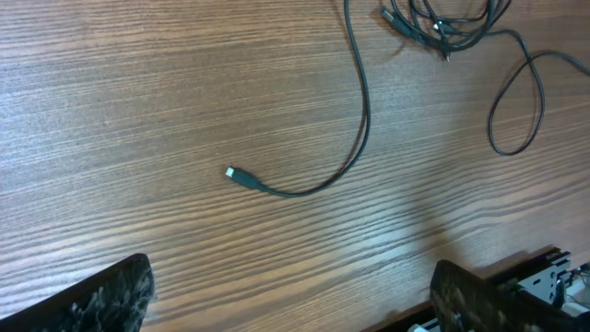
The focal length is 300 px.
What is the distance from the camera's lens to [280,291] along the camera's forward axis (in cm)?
31.7

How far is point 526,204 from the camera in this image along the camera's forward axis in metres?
0.43

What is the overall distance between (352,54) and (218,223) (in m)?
0.21

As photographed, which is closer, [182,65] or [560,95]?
[182,65]

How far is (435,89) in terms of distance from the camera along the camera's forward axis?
0.34 metres

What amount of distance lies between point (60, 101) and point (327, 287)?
11.98 inches

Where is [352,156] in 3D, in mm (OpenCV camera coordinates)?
(60, -11, 317)

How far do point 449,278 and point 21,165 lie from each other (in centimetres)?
28.5

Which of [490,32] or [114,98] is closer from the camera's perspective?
[114,98]

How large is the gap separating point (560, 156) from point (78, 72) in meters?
0.60

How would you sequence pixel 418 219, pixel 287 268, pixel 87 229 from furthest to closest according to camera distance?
1. pixel 418 219
2. pixel 287 268
3. pixel 87 229

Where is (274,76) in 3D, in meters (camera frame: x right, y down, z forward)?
(-0.020, -0.083, 0.273)

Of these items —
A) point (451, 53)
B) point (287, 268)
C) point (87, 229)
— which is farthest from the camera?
point (451, 53)

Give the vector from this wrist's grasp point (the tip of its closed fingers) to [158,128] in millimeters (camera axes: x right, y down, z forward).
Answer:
(-114, -65, 153)

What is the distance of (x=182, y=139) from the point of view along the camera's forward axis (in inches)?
10.08

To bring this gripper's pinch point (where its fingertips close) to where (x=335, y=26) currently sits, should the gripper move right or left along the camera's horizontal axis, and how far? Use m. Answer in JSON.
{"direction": "right", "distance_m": 0.038}

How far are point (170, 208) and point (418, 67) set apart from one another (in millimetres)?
290

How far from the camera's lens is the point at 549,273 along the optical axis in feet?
1.44

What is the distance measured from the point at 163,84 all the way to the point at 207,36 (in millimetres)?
54

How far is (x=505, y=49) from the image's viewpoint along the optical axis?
1.193 feet

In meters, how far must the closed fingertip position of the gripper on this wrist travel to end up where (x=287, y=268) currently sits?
0.23

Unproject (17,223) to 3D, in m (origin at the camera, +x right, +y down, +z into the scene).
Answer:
(-0.212, 0.043, 0.226)

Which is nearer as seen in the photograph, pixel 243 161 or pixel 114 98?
pixel 114 98

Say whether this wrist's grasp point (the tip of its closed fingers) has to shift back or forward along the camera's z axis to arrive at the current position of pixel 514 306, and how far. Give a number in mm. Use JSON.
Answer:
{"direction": "back", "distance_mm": 31}

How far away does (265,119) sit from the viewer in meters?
0.28

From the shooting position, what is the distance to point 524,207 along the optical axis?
0.43 m

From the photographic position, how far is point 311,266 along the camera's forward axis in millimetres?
325
